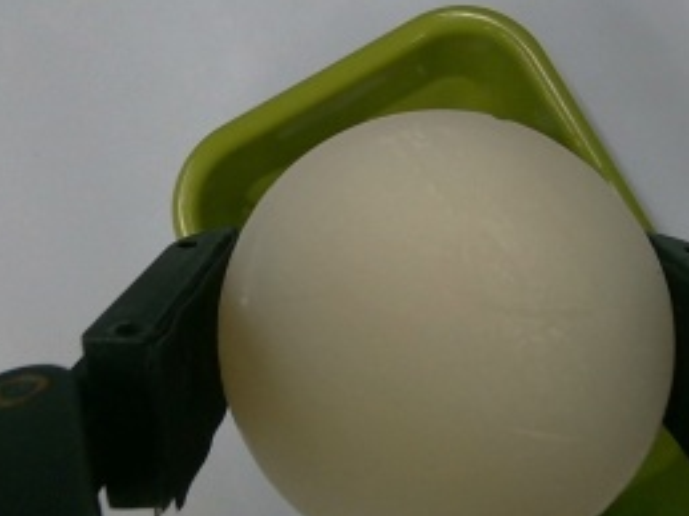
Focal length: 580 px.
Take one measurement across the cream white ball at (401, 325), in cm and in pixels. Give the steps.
Real span ≈ 6.1 cm
Endpoints: (222, 325), (671, 325)
Apparent span = 671 - 222 = 449 px
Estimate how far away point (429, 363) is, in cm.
6.9
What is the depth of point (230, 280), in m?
0.080
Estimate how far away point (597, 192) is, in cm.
7.7
